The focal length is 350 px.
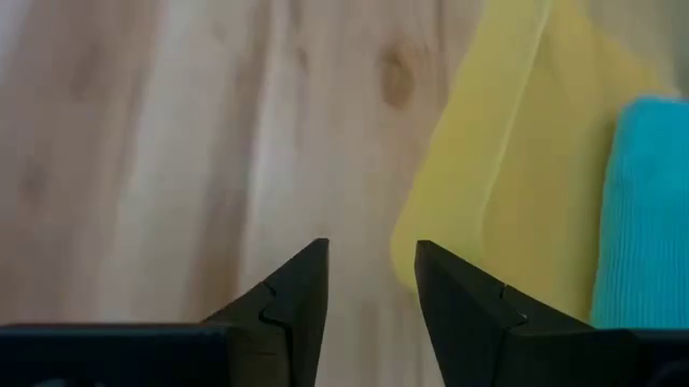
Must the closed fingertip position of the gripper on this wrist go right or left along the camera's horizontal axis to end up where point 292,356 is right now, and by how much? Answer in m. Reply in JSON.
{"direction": "left", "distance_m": 0.019}

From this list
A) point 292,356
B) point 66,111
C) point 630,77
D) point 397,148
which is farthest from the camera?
point 630,77

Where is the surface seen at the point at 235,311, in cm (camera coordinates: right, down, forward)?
(-2.0, 2.0, 6.2)

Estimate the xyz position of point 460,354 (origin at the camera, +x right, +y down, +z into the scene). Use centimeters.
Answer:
(2.5, 3.5, 7.7)

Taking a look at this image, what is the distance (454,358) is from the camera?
79 mm

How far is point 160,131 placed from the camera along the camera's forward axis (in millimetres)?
125

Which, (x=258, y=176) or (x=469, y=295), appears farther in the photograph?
(x=258, y=176)

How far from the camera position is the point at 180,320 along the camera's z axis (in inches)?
4.44

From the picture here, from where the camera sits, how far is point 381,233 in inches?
5.76

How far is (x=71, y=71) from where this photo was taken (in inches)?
4.67

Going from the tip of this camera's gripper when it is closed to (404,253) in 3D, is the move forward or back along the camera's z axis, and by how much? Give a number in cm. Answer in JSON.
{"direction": "forward", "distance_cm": 3.8}

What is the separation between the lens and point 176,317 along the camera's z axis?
113mm

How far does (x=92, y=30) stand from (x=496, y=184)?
0.18 meters

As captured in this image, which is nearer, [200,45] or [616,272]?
[200,45]

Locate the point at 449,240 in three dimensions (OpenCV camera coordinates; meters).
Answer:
(0.046, 0.020, 0.158)

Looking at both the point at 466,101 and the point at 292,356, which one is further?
the point at 466,101

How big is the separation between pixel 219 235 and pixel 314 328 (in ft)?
0.20

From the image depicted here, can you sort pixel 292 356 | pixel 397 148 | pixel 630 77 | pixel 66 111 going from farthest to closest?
pixel 630 77
pixel 397 148
pixel 66 111
pixel 292 356

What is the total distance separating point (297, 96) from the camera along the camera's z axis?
14.8cm

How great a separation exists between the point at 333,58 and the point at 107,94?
3.57 inches

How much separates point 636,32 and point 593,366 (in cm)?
33.1

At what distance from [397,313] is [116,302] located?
0.10m

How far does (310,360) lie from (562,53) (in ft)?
0.81

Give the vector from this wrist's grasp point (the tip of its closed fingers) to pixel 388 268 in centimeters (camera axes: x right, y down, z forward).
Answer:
(0.7, 1.0, 3.4)

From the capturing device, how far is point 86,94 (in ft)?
0.39

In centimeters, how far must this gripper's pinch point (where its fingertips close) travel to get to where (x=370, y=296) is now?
3.5

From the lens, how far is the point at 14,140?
0.11 metres
